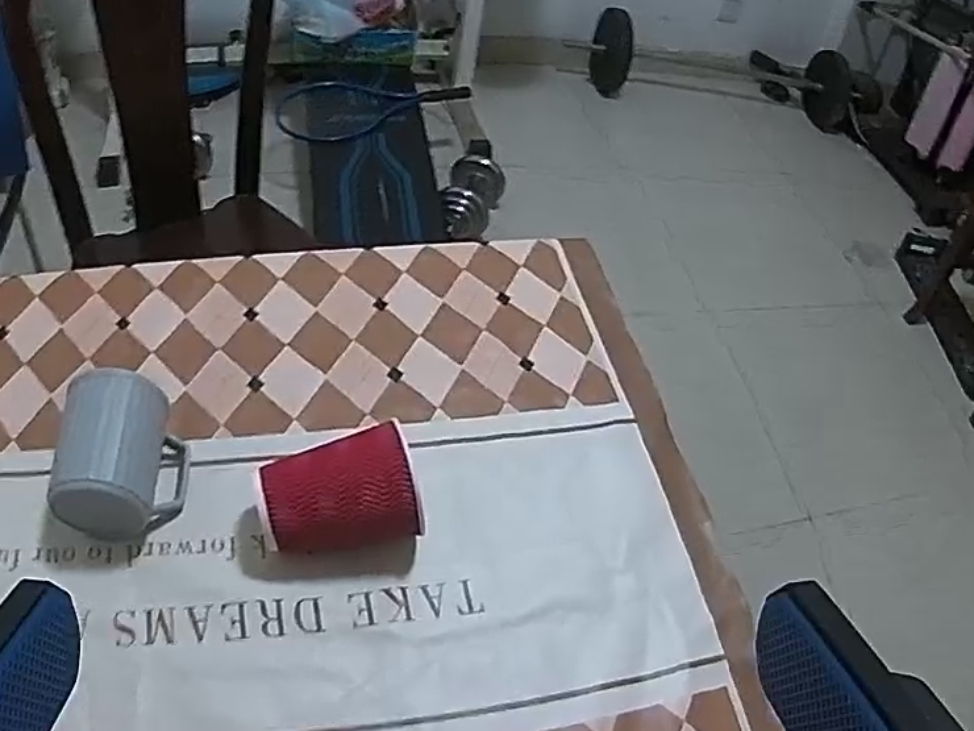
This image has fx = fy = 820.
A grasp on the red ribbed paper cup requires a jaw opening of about 10.5 cm.
